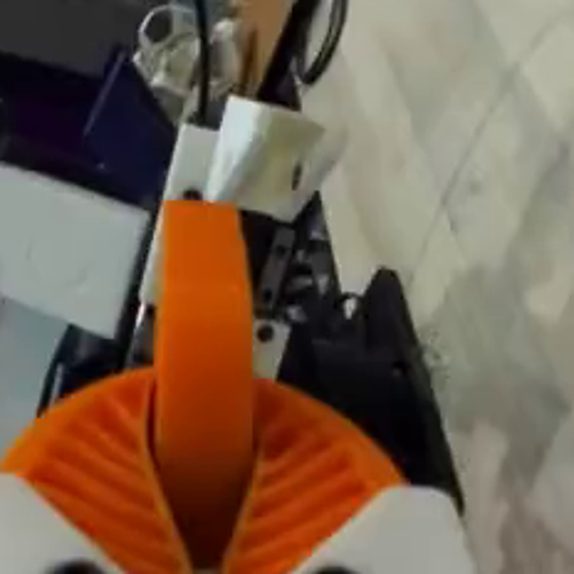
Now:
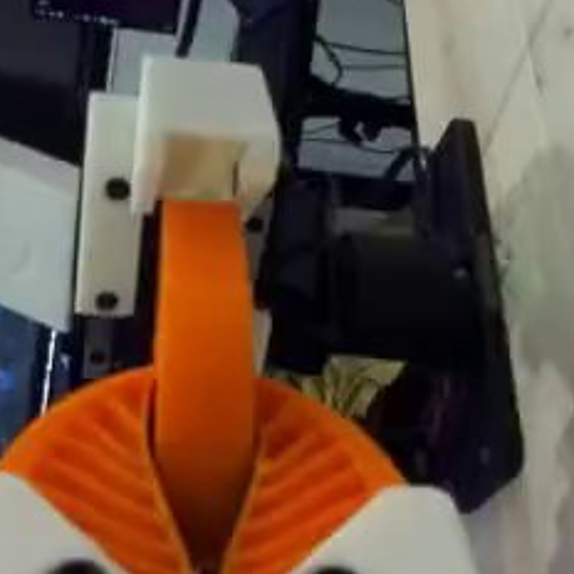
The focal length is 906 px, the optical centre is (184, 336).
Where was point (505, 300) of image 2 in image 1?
[436, 390]
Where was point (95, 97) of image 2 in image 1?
[184, 130]
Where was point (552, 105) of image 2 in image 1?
[467, 238]
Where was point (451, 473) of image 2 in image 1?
hidden
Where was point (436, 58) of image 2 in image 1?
[356, 236]
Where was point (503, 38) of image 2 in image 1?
[419, 205]
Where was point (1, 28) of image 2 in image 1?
out of view
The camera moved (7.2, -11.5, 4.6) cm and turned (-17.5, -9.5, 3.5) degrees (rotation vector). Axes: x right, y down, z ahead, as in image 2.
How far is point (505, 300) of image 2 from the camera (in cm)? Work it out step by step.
In image 1: (436, 390)
Lens distortion: small
Without the rotation = (436, 390) rotated by (17.5, 9.5, -3.5) degrees = (614, 80)
Parallax in y = 80 - 300 = -220 px
Pixels from centre = 80 - 336 = -256 px
Depth = (focal length * move down - pixels from centre * move ahead) / parallax = (906 * (-11.5) - (-256) * 4.6) / (-220) = (-10419 - (-1177.6)) / (-220) = -9241.4 / (-220) = 42.0 cm
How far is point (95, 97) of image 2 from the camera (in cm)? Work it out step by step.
In image 1: (184, 130)
Lens distortion: small
Without the rotation = (184, 130) rotated by (17.5, 9.5, -3.5) degrees = (323, -204)
Parallax in y = -204 - 97 = -301 px
Pixels from centre = -204 - 336 = -540 px
Depth = (focal length * move down - pixels from centre * move ahead) / parallax = (906 * (-11.5) - (-540) * 4.6) / (-301) = (-10419 - (-2484)) / (-301) = -7935 / (-301) = 26.4 cm
